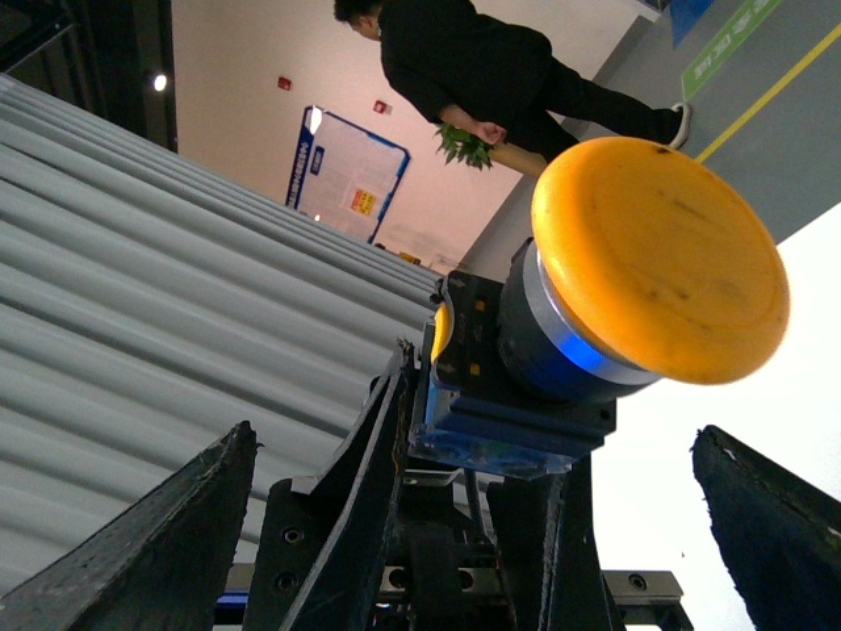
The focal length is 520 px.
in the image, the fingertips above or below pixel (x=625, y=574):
above
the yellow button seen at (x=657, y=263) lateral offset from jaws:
2.0 centimeters to the right
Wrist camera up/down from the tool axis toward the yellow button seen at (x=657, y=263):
up
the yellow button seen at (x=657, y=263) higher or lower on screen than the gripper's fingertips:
higher
